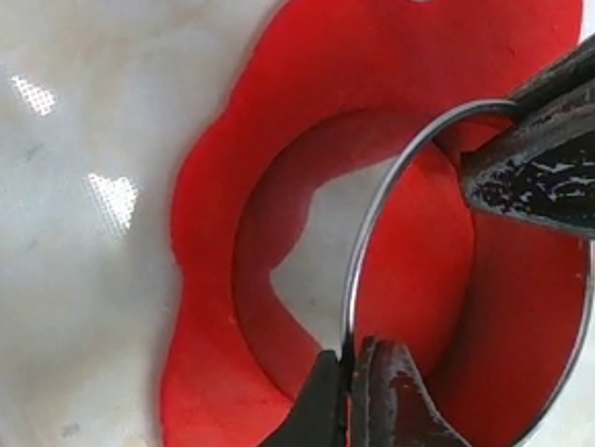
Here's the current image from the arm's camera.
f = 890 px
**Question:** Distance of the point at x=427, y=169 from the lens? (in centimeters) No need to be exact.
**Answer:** 19 cm

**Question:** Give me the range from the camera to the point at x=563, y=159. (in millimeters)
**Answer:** 159 mm

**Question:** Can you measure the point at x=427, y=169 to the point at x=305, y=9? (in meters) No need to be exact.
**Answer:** 0.04 m

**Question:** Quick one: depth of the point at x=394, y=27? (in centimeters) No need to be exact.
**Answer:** 19 cm

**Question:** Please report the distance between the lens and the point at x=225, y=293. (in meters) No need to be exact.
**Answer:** 0.17 m

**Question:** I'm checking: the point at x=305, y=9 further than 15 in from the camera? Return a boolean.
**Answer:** False

